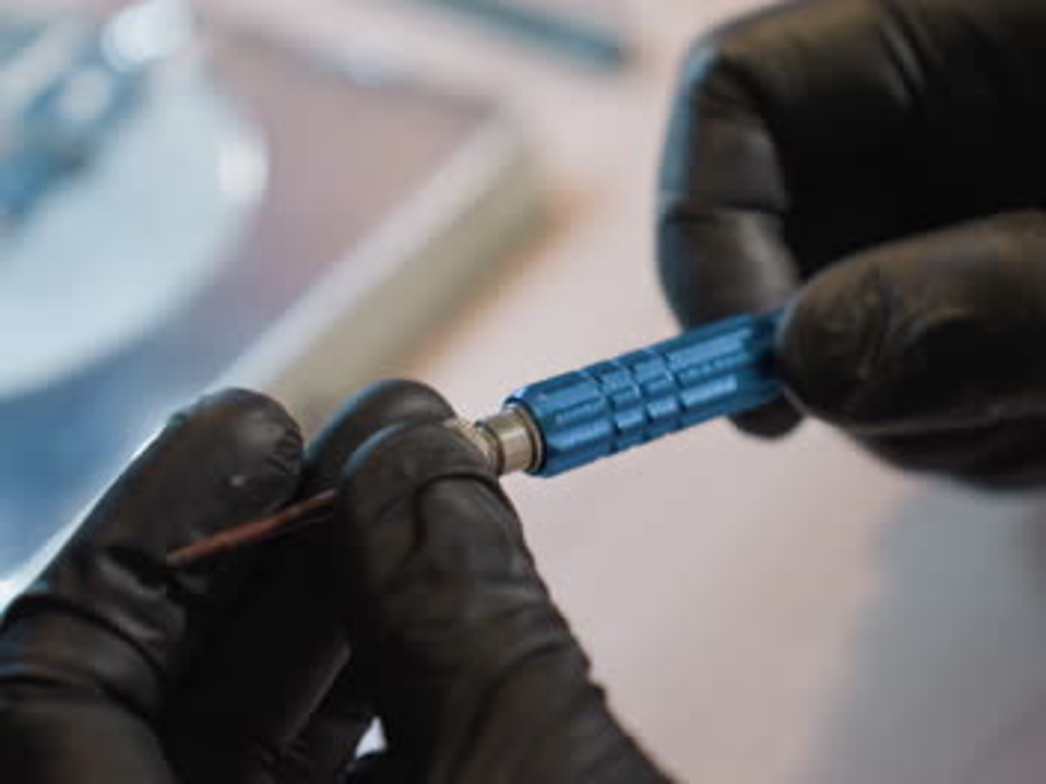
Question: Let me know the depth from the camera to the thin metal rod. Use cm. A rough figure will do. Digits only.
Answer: 17

